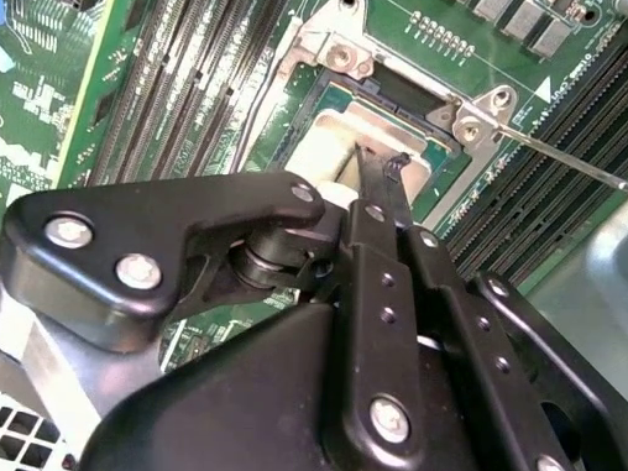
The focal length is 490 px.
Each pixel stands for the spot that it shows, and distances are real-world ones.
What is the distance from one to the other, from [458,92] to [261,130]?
0.063 meters

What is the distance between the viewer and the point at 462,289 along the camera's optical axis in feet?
0.365

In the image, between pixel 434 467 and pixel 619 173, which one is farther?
pixel 619 173

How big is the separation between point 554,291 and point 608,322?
0.027 m

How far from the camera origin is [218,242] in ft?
0.313

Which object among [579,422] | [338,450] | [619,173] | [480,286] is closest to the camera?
[338,450]

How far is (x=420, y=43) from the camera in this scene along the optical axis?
14.1 cm

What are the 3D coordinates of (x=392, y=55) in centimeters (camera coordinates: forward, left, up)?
(14.2, -2.3, 5.4)

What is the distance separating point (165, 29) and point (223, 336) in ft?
0.420

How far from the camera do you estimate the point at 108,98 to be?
5.44 inches

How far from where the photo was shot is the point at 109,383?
6.7cm

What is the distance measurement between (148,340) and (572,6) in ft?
0.459

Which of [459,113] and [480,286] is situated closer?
[480,286]

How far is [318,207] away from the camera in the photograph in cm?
11.3

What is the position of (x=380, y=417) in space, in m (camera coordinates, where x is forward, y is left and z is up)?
(0.064, -0.009, -0.023)

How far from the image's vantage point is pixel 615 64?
13.8 cm

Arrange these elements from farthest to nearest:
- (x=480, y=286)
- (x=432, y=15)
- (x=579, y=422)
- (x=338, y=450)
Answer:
(x=432, y=15), (x=480, y=286), (x=579, y=422), (x=338, y=450)

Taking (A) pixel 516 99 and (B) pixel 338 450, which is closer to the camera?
(B) pixel 338 450

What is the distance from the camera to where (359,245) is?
103 mm

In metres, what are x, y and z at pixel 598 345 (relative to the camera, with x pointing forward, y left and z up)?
(0.160, -0.095, -0.037)

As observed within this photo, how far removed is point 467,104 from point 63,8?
122 millimetres

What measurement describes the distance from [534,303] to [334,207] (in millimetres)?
112

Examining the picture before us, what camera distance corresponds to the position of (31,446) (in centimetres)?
25.0
